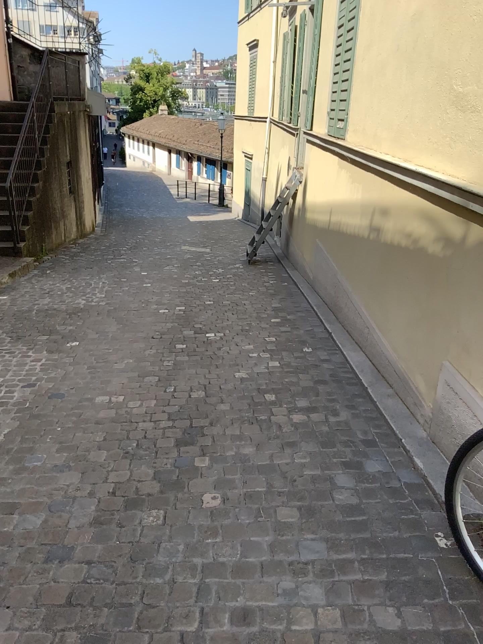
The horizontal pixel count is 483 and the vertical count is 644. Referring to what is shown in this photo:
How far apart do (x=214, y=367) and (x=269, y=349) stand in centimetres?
58

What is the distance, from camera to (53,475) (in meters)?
2.56

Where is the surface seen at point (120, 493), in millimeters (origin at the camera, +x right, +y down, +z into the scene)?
(-544, 773, 2400)

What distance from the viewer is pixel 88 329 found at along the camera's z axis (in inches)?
190

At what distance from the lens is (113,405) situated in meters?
3.31

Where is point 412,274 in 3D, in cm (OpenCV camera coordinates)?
(100, -27, 316)

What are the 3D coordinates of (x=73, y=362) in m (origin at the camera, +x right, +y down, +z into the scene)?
(-1.28, 0.32, 4.04)

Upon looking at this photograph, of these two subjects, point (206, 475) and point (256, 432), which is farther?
point (256, 432)

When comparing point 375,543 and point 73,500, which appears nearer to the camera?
point 375,543

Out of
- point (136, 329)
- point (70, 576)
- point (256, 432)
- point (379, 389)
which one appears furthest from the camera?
point (136, 329)

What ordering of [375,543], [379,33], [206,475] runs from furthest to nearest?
[379,33] → [206,475] → [375,543]

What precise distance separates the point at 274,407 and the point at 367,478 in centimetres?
89

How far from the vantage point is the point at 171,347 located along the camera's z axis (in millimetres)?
4375

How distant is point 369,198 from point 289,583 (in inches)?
116

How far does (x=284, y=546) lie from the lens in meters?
2.06

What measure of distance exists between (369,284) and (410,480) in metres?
1.87

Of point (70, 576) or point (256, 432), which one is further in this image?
point (256, 432)

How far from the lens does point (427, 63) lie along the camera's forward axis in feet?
9.71

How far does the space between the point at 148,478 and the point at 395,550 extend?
1133 millimetres

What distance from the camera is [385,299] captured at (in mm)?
3635

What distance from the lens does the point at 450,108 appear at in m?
2.65

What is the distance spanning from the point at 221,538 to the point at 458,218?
6.10ft

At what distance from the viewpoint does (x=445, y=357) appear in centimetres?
267
